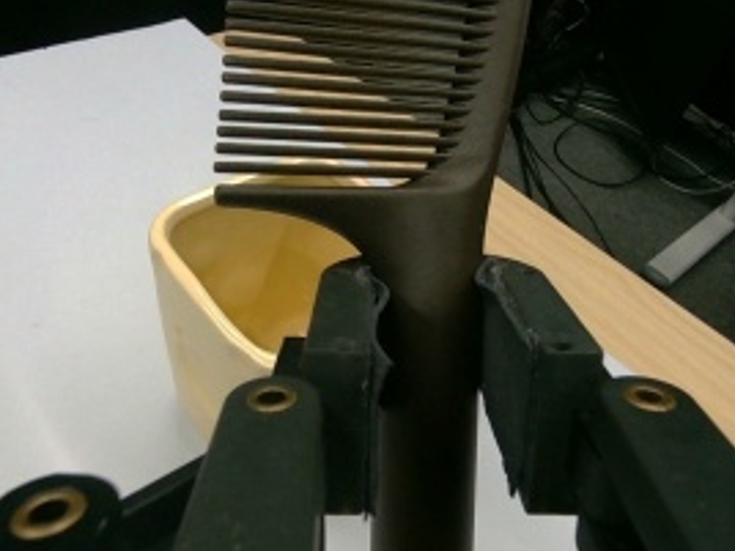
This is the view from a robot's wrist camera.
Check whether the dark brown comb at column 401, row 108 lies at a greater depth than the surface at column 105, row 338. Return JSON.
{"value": false}
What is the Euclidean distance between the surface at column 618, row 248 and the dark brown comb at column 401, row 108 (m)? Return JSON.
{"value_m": 1.417}
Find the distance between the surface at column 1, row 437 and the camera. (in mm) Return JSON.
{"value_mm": 254}
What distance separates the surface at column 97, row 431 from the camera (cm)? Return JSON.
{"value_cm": 26.2}
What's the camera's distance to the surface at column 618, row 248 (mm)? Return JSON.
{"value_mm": 1384}
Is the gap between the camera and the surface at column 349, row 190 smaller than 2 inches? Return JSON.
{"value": false}
